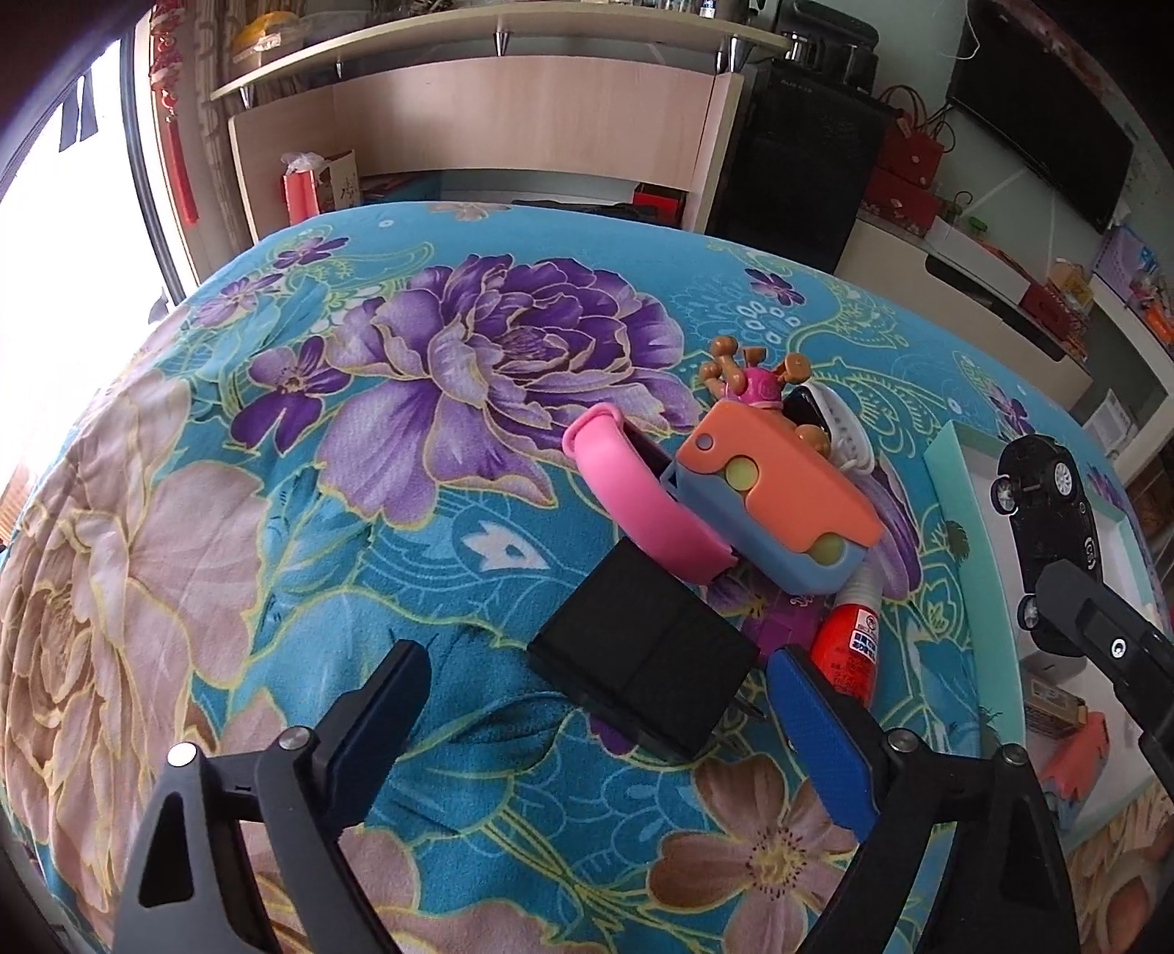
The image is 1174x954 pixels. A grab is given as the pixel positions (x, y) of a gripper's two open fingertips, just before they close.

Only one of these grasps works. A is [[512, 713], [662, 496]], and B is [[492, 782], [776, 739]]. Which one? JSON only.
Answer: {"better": "A", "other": "slips"}

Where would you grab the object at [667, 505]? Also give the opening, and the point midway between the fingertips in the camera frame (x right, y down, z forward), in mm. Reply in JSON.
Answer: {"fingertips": [[525, 594], [661, 476]], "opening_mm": 63, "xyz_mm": [2, 4, 139]}

